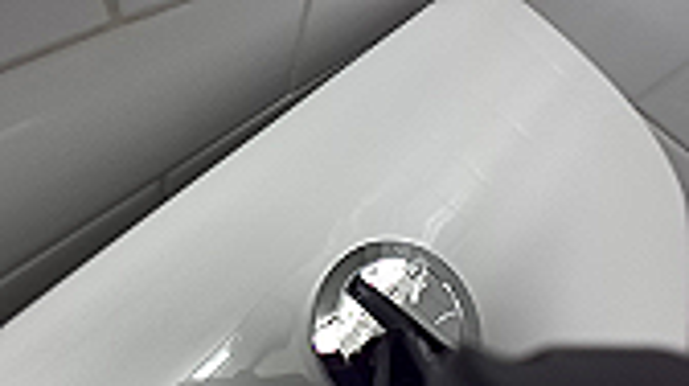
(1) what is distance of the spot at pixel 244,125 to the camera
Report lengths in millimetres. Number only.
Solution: 232
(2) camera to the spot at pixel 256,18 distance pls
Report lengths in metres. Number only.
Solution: 0.170
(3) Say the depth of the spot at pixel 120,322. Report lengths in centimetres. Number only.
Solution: 15.8
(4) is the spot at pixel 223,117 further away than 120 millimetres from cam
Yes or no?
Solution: yes
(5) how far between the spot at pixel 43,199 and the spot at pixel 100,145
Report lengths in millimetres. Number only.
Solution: 31
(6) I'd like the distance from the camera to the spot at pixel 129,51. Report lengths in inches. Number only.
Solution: 5.1
